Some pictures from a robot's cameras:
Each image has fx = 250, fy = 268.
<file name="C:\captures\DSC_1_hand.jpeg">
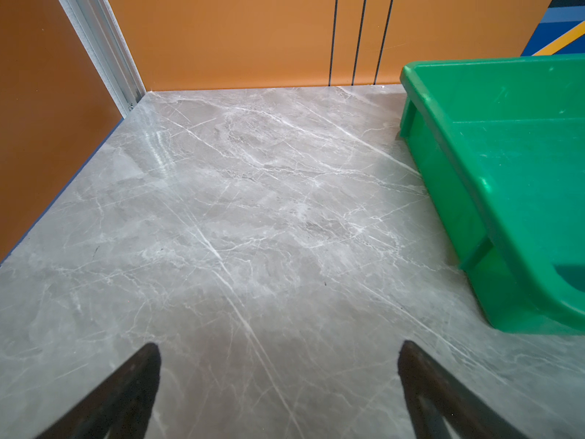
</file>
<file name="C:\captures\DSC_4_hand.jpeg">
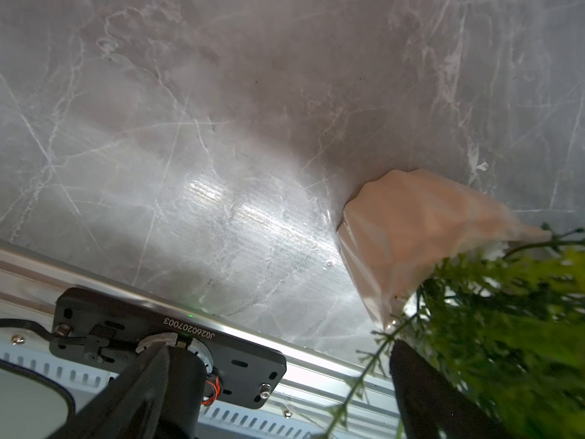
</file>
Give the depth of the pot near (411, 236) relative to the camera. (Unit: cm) Around 11.9 cm.
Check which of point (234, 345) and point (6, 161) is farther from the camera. Point (234, 345).
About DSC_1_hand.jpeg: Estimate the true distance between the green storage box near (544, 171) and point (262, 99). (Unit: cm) Around 32.3 cm.
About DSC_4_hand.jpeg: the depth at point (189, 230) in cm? Around 17.6 cm.
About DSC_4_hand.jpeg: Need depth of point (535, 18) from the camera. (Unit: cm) Around 14.4 cm.
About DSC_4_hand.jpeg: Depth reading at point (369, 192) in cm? Around 16.5 cm.
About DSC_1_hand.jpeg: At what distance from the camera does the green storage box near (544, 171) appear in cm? Around 24.0 cm.
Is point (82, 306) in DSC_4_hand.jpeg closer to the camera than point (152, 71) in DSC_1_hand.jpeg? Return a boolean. True
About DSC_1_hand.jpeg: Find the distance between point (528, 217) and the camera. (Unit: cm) Around 20.9 cm.
